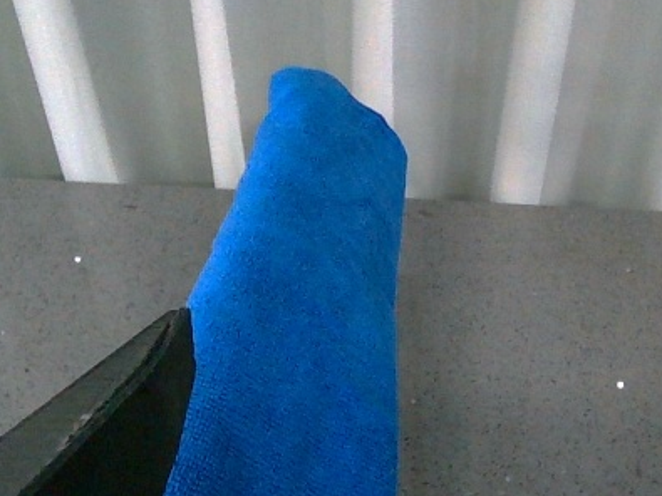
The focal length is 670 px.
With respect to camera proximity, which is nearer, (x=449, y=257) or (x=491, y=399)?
(x=491, y=399)

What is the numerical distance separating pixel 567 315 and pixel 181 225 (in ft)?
1.163

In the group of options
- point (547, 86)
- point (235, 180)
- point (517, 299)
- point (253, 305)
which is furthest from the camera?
point (235, 180)

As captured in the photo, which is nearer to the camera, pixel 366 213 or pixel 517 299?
pixel 366 213

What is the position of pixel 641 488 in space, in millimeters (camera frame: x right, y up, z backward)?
(185, -144, -392)

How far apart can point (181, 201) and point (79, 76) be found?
0.148 meters

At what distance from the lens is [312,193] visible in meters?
0.366

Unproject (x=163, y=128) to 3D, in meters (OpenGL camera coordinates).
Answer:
(-0.172, 0.125, -0.706)

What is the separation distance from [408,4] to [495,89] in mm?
129

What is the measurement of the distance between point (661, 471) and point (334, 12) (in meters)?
0.449

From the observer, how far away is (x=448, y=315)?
0.523 meters

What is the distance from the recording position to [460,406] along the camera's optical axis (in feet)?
1.471

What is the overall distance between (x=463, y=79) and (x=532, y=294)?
21.5 cm

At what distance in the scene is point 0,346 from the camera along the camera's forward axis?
510 mm

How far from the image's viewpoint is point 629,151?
64.2 cm

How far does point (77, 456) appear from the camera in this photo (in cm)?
7.5

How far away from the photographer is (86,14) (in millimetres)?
596

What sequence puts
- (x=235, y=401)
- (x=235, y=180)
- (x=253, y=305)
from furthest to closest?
1. (x=235, y=180)
2. (x=253, y=305)
3. (x=235, y=401)

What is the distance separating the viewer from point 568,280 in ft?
1.824

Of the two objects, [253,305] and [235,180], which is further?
[235,180]

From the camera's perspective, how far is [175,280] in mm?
569

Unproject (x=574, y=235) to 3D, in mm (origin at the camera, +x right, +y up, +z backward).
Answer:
(231, 12, -616)

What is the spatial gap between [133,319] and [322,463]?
0.995ft
